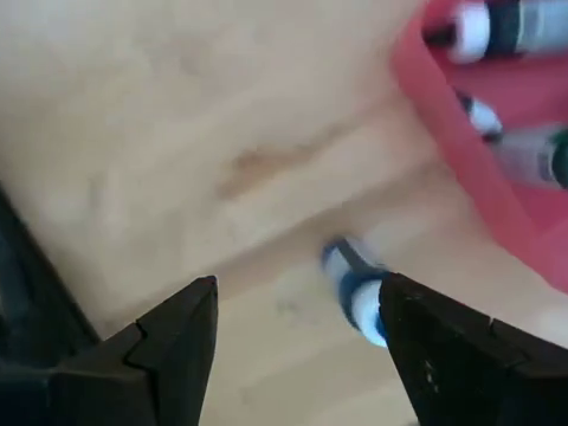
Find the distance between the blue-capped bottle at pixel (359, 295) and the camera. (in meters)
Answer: 0.188 m.
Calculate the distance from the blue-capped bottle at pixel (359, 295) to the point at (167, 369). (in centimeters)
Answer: 13.6 cm.
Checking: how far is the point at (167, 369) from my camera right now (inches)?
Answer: 2.5 in.
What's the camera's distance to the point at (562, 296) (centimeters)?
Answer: 29.1 cm.
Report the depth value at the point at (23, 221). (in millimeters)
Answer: 263 mm.
